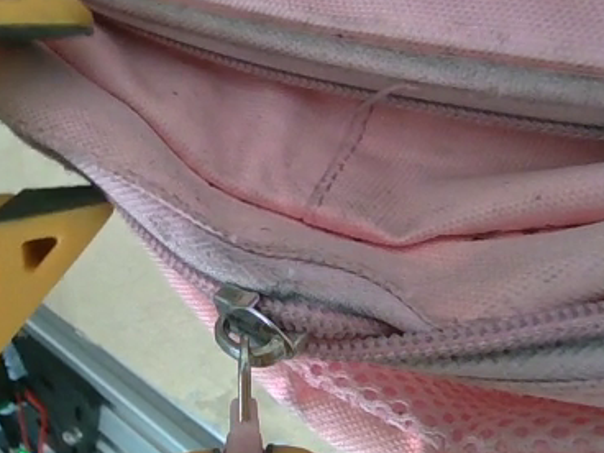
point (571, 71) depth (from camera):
129 mm
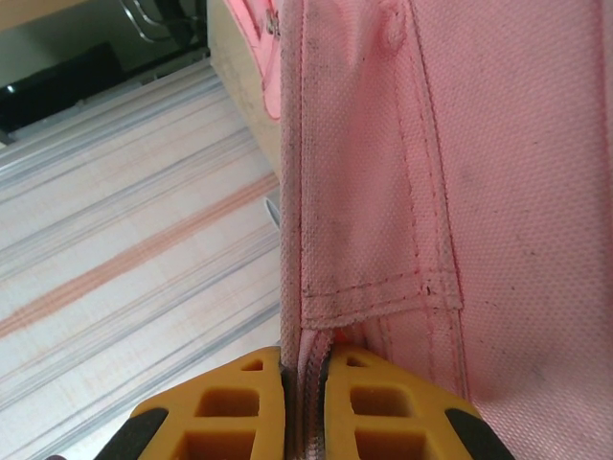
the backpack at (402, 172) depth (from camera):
92 mm
